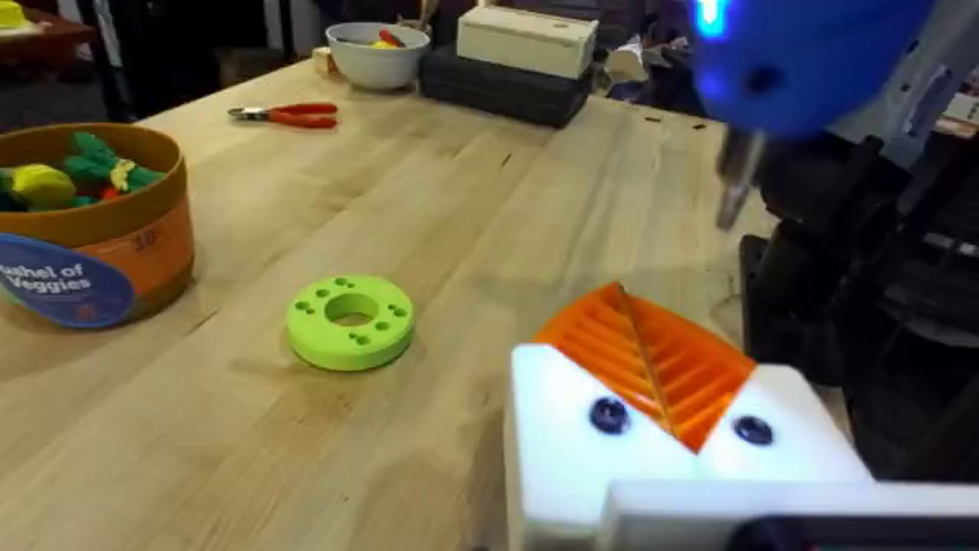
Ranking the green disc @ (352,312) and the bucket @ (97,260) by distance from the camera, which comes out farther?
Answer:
the green disc
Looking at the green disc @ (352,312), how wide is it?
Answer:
8 centimetres
